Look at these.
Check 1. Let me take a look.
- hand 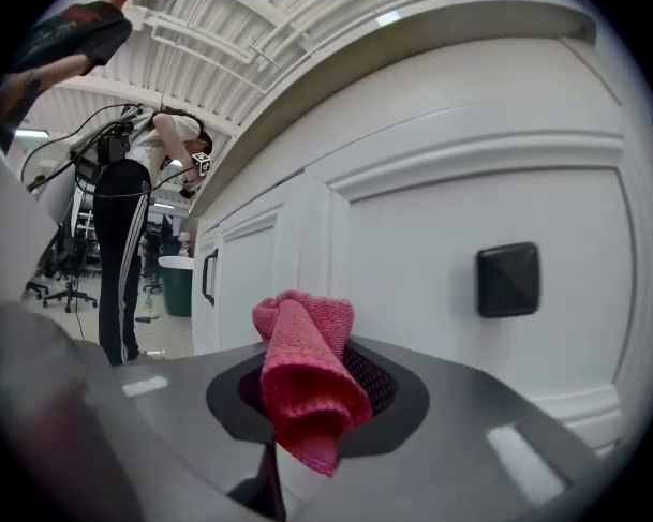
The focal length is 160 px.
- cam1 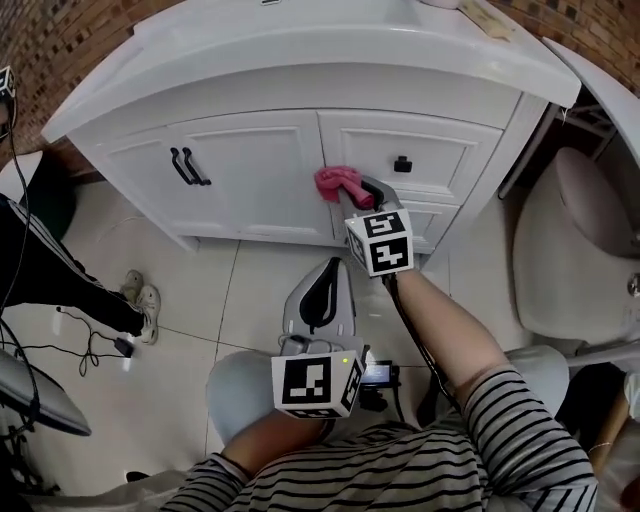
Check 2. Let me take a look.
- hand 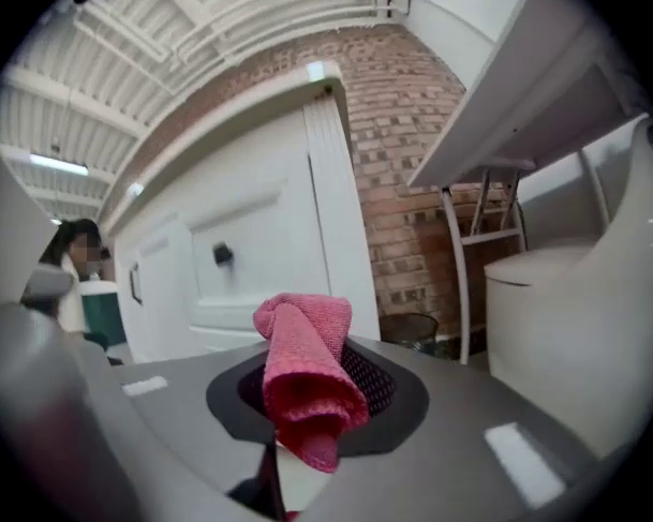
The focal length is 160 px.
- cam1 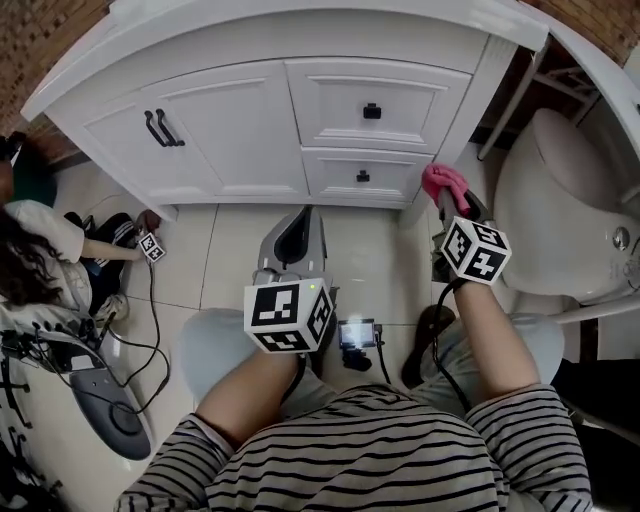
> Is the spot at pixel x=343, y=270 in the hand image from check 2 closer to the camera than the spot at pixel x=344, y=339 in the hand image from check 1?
No.
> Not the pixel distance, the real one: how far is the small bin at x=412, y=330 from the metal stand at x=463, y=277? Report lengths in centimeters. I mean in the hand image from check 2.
27.2 cm.
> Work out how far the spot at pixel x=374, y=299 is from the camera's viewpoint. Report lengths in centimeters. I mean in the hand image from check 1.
10.3 cm.
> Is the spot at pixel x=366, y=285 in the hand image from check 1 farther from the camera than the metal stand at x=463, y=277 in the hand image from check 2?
No.
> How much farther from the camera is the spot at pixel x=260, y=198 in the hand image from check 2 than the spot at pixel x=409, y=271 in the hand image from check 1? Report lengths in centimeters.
12.8 cm.
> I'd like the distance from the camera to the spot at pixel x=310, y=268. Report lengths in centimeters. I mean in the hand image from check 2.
20.9 cm.
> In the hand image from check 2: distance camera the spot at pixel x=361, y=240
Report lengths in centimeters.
19.1 cm.
